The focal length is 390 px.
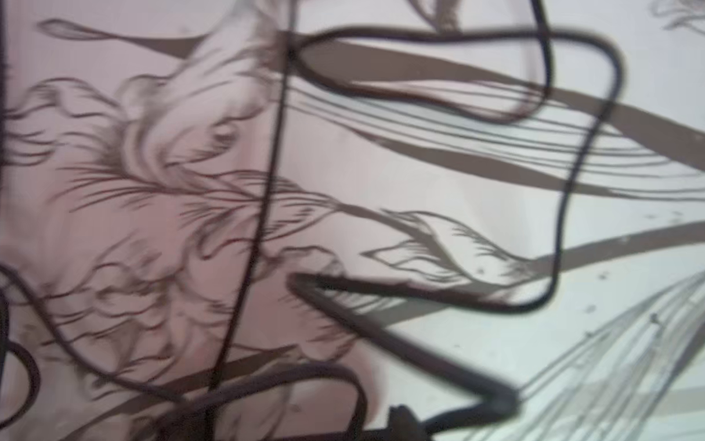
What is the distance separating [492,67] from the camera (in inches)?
4.48

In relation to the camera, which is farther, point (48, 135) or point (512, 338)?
point (512, 338)

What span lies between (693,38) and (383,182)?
0.10 meters

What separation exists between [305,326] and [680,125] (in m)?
0.12

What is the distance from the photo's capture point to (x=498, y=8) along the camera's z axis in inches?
4.48

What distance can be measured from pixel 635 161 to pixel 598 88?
22mm

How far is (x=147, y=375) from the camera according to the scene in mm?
94

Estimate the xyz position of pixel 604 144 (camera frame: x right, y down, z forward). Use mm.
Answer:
(69, -20, 121)

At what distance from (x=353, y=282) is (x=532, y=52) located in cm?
7.8

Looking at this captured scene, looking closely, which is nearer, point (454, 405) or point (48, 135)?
point (48, 135)

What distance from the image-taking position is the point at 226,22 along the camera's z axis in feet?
0.32

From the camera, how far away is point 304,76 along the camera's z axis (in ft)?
0.34

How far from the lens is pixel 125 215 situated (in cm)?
9.2

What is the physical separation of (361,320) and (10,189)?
3.73 inches

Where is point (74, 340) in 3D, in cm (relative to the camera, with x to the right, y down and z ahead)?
(-7.0, 2.8, 9.0)

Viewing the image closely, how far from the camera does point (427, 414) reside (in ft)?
0.36

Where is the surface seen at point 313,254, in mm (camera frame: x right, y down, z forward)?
(-11, 8, 103)

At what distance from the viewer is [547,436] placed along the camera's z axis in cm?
11.8

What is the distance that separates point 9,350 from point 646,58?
18.6cm

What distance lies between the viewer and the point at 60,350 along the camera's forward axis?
0.09 m

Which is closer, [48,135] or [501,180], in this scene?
[48,135]
